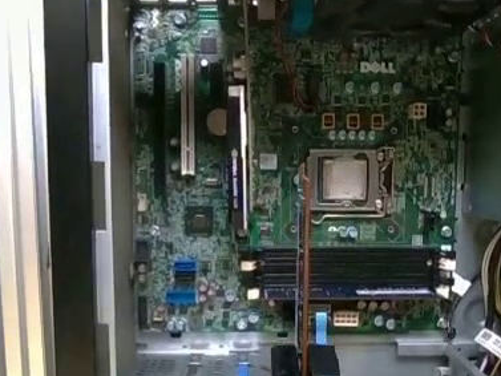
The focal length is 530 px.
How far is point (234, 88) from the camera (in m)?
0.328
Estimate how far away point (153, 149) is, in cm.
39.1
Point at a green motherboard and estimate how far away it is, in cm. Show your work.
Position in the image: (350, 108)
Endpoints: (134, 171), (455, 171)
Apparent span = 455 - 134 = 321 px
Real span ≈ 24.3 cm
Depth = focal length * real span / apparent span = 530 * 24.3 / 321 = 40.1 cm
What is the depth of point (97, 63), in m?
0.238
